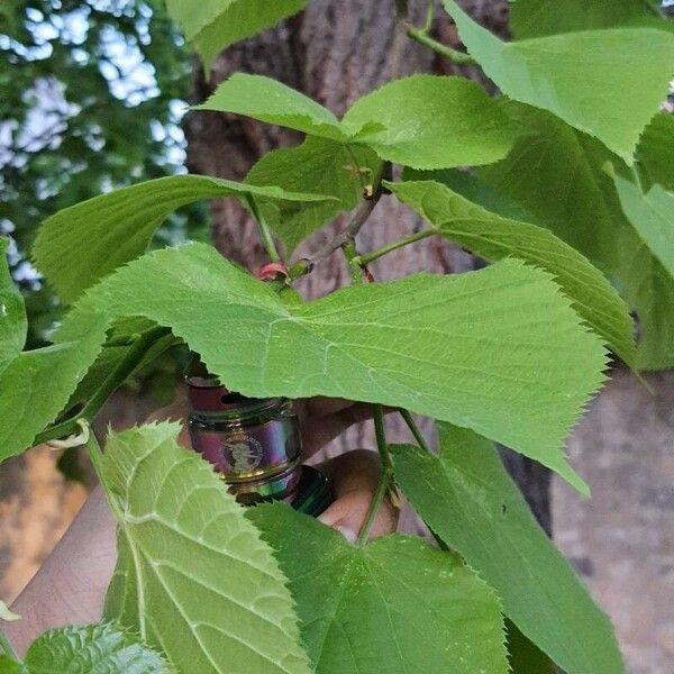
estimated depth of the sunlit leaf at <382, 343>	25.5 centimeters
the metallic vape device depth estimate	29.4 centimeters
pixel <621, 107> to the sunlit leaf at <382, 343> dist	9.4 centimeters
